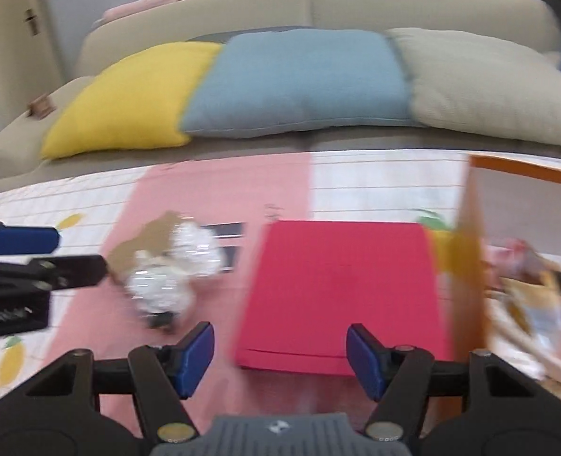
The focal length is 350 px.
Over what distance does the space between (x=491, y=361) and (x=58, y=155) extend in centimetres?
88.9

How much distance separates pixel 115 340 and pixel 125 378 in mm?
297

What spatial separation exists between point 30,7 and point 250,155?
2.936 metres

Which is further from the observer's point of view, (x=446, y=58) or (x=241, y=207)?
(x=446, y=58)

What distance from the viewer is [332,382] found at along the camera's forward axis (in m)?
0.190

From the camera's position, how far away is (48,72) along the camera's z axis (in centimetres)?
234.1

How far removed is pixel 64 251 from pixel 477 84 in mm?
715

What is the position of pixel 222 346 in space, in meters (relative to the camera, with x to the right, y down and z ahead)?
(-0.054, 0.110, 0.315)

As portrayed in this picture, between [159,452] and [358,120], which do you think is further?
[358,120]

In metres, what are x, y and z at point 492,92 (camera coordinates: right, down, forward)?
(0.355, -0.232, 0.489)

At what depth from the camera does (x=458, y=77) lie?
518mm

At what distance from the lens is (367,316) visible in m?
0.186

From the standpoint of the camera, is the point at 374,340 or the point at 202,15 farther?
the point at 202,15

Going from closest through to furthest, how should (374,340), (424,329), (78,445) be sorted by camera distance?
(78,445)
(374,340)
(424,329)

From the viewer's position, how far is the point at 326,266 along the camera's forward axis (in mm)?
218

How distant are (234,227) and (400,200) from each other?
0.706 ft

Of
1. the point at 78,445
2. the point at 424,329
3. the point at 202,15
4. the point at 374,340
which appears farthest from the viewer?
the point at 202,15

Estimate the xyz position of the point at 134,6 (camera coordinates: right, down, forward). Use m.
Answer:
(-0.611, -0.938, 1.193)

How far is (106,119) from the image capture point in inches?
25.27

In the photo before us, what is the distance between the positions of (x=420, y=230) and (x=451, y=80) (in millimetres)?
430

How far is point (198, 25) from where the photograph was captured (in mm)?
1126

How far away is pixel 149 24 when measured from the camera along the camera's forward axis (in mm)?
1155

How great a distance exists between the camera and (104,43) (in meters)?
1.196
